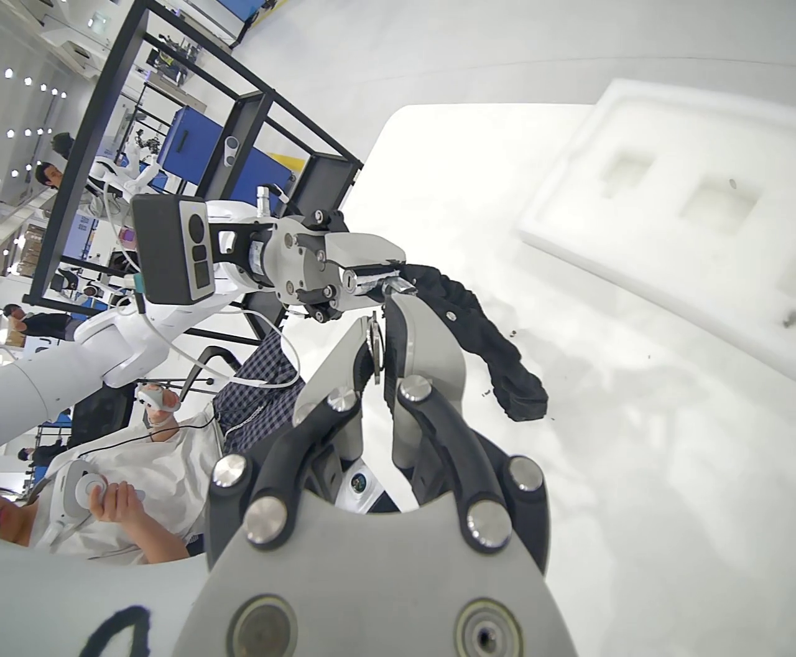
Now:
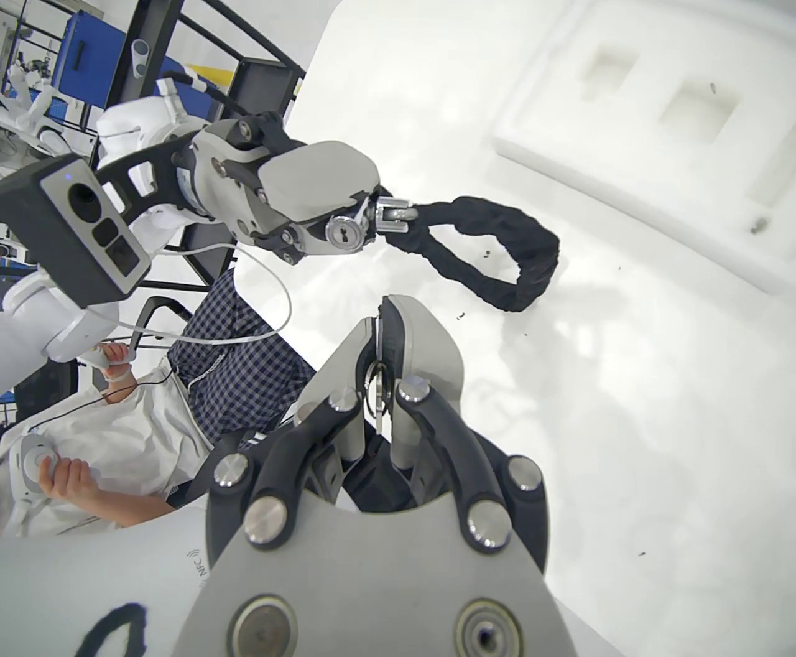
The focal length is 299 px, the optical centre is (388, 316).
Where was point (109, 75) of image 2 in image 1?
[204, 161]
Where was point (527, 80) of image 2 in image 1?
[549, 180]
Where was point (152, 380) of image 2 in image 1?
[195, 424]
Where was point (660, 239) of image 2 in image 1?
[690, 328]
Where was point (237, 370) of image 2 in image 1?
[271, 423]
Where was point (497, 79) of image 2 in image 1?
[525, 178]
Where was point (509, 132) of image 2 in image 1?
[532, 224]
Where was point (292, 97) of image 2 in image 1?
[351, 183]
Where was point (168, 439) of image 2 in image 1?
[197, 485]
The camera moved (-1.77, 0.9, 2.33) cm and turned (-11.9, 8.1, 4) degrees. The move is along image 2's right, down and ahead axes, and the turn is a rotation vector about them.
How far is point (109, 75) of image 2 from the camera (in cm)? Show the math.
Match in image 1: (204, 161)
Lens distortion: too large to triangulate
Depth ≈ 139.1 cm
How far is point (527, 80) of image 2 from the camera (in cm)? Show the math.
Match in image 1: (549, 180)
Lens distortion: too large to triangulate
Depth ≈ 29.8 cm
